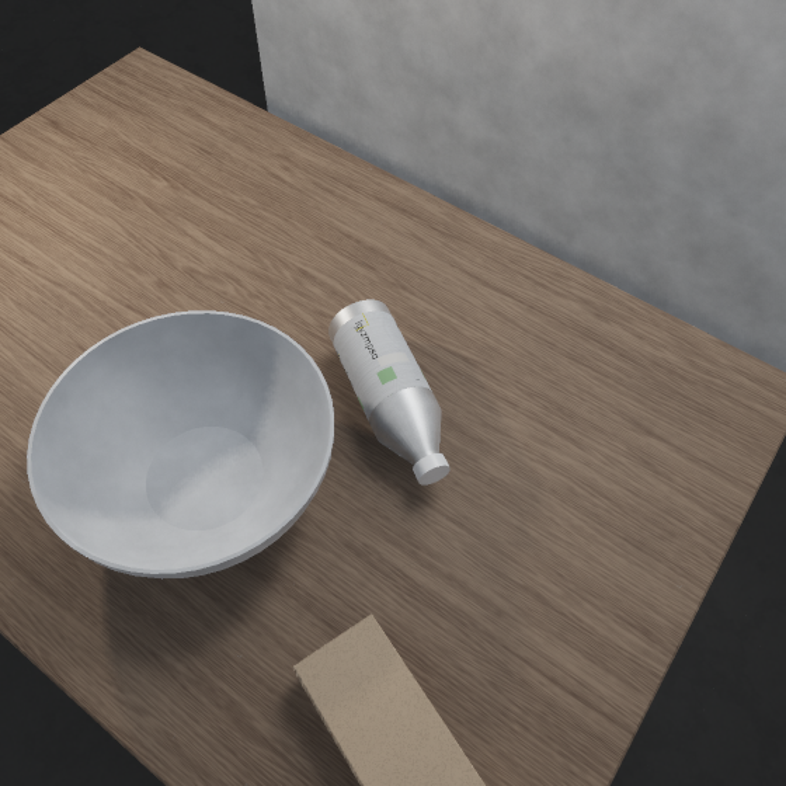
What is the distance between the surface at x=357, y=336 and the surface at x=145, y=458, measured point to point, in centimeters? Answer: 22.4
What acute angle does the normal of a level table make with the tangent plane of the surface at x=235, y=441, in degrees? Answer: 90
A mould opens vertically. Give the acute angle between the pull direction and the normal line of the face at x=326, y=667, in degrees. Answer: 0
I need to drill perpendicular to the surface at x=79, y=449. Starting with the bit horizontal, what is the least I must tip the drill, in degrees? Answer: 38
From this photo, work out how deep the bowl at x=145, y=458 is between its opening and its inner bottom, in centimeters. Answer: 8.7
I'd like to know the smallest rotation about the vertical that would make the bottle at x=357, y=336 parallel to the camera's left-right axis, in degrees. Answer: 67
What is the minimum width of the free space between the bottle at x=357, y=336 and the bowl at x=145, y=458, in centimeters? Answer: 4.4
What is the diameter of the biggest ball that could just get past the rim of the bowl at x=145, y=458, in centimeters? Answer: 23.8
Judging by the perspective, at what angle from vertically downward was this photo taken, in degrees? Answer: 33
